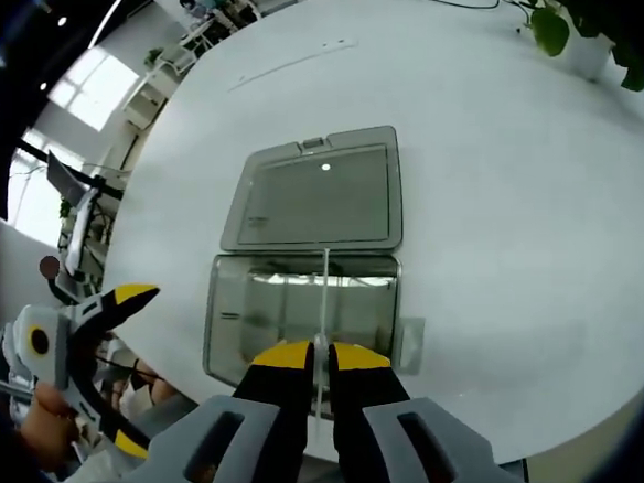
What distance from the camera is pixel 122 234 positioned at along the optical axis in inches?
17.83

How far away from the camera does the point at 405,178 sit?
20.0 centimetres

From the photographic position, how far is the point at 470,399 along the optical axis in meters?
0.125

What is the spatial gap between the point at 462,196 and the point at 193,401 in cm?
40.2

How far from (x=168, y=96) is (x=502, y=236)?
169.43 inches

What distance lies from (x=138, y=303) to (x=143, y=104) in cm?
491.0

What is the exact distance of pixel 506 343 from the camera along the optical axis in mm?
127

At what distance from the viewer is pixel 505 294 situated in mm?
138

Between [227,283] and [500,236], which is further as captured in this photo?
[227,283]

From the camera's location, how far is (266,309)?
21.7cm

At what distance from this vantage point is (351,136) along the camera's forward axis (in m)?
0.201

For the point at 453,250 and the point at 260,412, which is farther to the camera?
the point at 453,250

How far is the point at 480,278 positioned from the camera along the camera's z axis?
0.152m

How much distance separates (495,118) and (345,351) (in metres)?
0.265

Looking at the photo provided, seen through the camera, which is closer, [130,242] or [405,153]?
[405,153]

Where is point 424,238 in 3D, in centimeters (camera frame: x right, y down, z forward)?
(8.4, -0.2, 18.0)

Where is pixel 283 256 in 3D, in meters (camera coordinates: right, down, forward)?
(-0.030, 0.012, 0.184)

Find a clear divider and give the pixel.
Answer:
[323,300]
